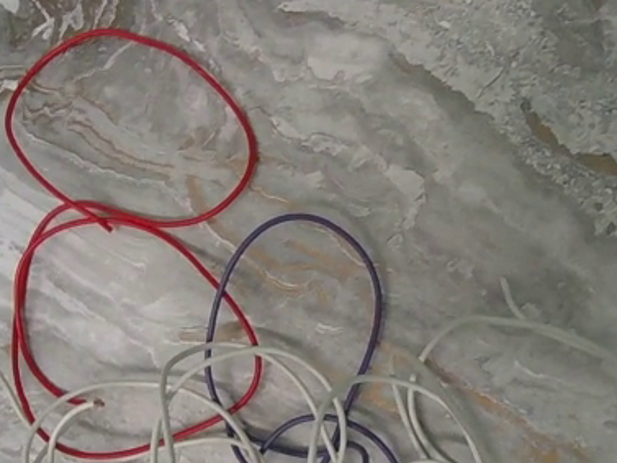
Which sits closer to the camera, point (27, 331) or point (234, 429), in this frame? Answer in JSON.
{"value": "point (234, 429)"}
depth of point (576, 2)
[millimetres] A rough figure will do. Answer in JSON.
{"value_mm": 175}
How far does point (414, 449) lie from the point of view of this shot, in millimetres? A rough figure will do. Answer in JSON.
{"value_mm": 175}
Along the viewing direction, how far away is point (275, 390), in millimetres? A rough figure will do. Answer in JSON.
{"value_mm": 190}
